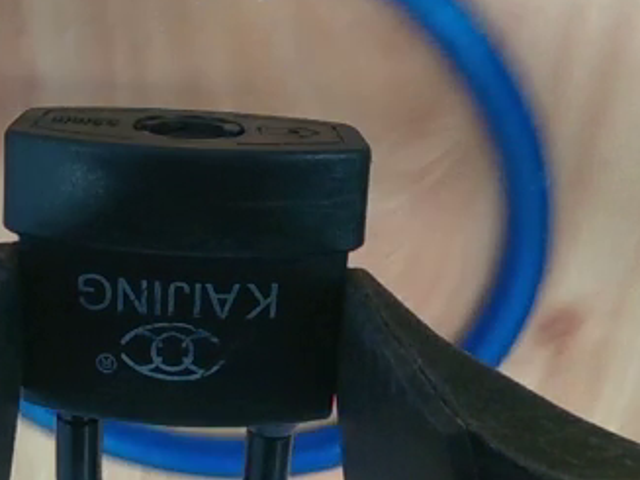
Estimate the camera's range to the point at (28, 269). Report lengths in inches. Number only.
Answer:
5.1
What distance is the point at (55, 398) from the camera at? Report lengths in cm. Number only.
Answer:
13.4
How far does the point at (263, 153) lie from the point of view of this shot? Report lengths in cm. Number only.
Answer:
12.4
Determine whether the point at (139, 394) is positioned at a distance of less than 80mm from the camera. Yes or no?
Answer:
no
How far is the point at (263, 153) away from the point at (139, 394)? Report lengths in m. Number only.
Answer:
0.043
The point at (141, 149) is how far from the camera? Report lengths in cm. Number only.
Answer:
12.1
